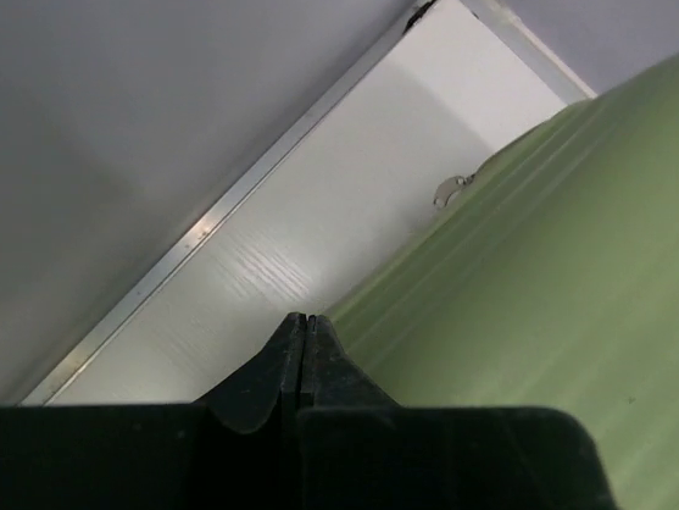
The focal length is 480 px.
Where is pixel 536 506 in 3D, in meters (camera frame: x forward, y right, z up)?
(0.029, 0.012, -0.016)

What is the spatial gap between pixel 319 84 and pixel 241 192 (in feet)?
0.354

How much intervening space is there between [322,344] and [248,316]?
0.909 feet

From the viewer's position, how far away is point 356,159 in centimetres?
40.4

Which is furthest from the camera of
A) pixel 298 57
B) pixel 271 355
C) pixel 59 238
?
pixel 298 57

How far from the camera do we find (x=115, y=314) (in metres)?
0.369

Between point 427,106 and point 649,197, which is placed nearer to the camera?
point 649,197

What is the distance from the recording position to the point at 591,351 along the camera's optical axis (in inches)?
5.37

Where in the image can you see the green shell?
(569, 300)

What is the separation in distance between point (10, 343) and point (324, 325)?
0.266m

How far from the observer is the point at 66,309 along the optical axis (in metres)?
0.317

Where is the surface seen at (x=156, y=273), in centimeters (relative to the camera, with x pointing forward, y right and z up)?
(37.5, -14.6, -1.5)

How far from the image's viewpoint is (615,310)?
0.459ft

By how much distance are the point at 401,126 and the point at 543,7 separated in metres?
0.157

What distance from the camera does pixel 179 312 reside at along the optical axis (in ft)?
1.221

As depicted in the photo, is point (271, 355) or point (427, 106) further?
point (427, 106)

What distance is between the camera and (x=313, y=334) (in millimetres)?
119

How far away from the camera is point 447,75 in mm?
425
